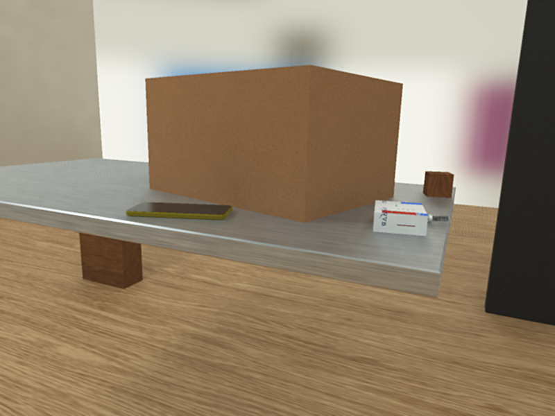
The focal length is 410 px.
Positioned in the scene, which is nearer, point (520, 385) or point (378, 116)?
point (378, 116)

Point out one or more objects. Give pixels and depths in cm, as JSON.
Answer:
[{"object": "block", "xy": [438, 184], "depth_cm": 83.0}, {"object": "phone", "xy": [180, 211], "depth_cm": 61.6}, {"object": "box", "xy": [400, 218], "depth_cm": 54.4}]

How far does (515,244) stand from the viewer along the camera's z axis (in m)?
1.880

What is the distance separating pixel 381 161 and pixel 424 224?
0.798 feet

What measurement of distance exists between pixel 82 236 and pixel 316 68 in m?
2.019

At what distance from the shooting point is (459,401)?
1349 millimetres

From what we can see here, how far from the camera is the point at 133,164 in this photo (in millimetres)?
1273

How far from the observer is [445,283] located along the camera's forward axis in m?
2.350

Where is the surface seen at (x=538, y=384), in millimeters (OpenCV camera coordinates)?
(923, 624, 1447)

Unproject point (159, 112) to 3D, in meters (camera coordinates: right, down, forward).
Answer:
(-0.228, -0.184, 0.790)

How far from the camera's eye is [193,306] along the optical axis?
6.483ft

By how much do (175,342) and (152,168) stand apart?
41.18 inches

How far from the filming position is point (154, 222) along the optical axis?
1.904ft

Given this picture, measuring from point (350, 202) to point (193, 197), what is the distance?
288 mm

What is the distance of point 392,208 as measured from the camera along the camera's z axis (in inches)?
22.62

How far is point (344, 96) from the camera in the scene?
628 millimetres

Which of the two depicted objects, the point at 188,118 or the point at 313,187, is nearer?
the point at 313,187

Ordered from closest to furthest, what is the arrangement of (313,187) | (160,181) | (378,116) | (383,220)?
(383,220) → (313,187) → (378,116) → (160,181)
